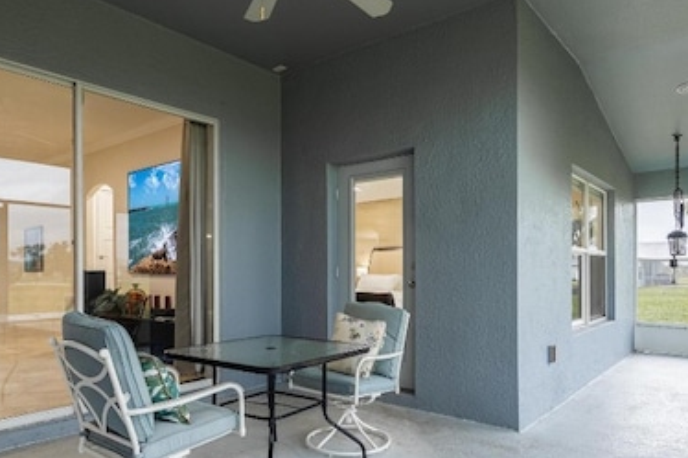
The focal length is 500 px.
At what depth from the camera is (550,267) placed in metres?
3.93

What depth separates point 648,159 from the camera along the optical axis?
6.72m

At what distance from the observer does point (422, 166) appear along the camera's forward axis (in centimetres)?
399

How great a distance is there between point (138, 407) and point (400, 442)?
186 centimetres

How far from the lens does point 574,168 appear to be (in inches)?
184

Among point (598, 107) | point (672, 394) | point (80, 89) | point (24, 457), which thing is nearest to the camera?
point (24, 457)

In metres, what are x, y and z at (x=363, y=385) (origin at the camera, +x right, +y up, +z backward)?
(0.11, -0.91, -2.83)

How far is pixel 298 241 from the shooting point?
4.75 m

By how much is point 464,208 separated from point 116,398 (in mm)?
2713

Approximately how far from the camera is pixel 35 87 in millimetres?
3547

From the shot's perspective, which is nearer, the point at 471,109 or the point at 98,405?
the point at 98,405

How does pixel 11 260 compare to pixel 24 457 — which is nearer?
pixel 24 457

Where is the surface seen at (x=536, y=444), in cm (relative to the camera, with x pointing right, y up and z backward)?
(124, -139, -311)

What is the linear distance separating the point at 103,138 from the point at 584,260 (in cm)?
473

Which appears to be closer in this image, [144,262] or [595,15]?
[595,15]

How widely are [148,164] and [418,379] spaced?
125 inches

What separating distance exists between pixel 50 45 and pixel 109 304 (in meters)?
2.16

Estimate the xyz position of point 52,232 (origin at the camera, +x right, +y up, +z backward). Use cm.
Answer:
(-212, -4, -365)

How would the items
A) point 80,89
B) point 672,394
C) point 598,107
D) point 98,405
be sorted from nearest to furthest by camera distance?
point 98,405 → point 80,89 → point 672,394 → point 598,107

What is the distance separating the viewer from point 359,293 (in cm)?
448

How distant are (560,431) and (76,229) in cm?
367

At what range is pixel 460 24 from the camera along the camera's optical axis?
12.6 ft

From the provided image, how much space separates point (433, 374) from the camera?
379 centimetres
